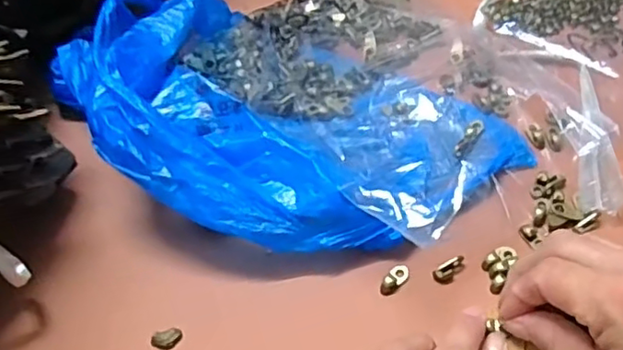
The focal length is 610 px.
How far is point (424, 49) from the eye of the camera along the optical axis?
1.374ft

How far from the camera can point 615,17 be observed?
0.418 metres

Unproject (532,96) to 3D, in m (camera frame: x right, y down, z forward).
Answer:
(0.140, -0.050, 0.377)

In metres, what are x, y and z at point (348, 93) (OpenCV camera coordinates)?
(0.026, -0.051, 0.400)

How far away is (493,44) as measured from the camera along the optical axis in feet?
1.333

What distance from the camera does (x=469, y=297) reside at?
30.2 centimetres

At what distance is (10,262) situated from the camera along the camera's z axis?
0.316 m

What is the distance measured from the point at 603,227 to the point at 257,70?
23.6 cm

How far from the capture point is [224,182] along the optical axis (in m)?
0.316

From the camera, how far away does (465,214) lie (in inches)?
12.74

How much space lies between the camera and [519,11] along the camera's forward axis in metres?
0.430

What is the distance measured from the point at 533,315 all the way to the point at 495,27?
23.3 cm

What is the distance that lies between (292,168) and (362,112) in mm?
92

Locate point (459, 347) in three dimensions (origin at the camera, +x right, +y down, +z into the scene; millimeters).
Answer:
(65, 75, 253)

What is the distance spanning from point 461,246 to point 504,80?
0.131m

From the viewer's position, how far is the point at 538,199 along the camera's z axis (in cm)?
33.3

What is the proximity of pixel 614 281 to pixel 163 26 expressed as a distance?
0.928 ft

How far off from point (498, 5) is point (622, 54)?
93mm
